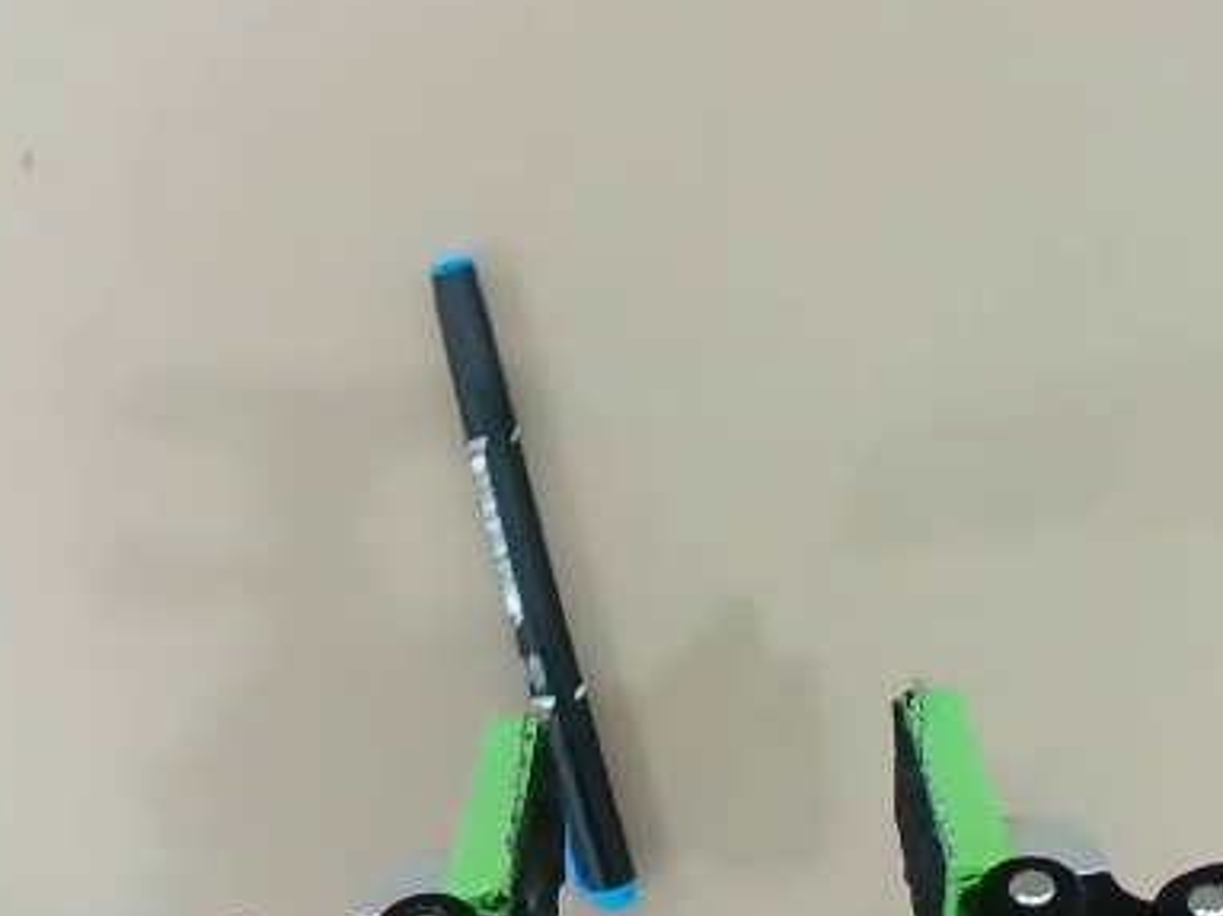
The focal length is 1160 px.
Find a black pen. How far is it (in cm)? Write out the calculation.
Pixel: (601, 863)
Edge pixels: (444, 263), (613, 908)
Span in the image = √((613 − 444)² + (908 − 263)²) = 667 px
Real span ≈ 13.5 cm
Distance = focal length × real span ÷ span in the image = 1160 × 13.5 ÷ 667 = 23.5 cm
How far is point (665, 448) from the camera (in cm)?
22.8
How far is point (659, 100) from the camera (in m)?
0.223
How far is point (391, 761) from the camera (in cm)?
23.0
